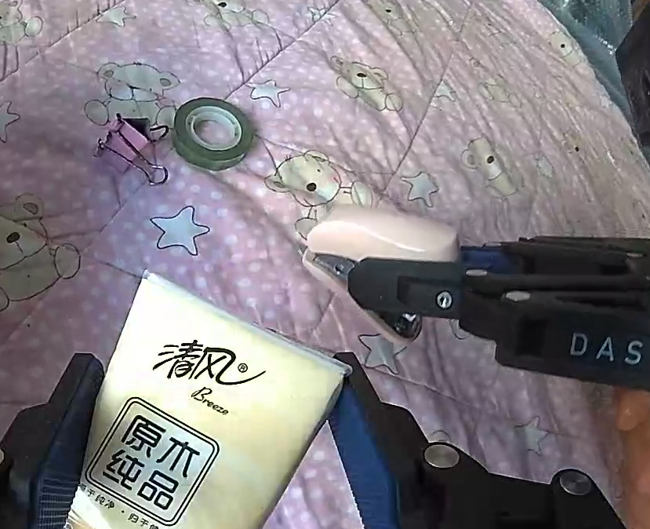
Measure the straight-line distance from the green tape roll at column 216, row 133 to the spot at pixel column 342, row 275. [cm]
13.7
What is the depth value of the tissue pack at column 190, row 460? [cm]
9.2
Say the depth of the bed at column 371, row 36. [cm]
39.0
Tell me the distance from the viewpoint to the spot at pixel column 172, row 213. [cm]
24.3
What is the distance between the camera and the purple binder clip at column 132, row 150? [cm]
23.3
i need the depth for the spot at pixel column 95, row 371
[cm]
10.3
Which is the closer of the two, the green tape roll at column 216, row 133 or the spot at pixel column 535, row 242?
spot at pixel column 535, row 242
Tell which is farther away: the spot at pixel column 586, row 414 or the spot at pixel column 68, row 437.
spot at pixel column 586, row 414
